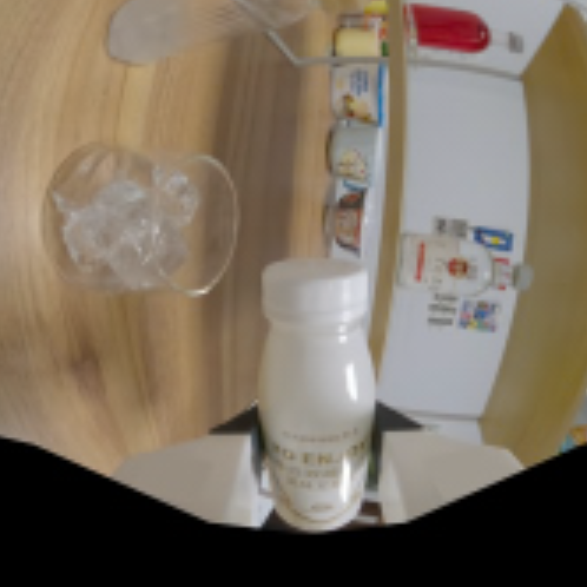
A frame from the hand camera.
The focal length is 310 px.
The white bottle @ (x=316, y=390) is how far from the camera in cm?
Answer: 9.8
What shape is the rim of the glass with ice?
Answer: The rim of the glass is round.
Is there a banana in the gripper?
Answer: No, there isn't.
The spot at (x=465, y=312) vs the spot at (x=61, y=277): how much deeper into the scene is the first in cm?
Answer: 170.2
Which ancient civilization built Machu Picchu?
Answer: The Inca
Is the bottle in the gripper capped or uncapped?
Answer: Capped
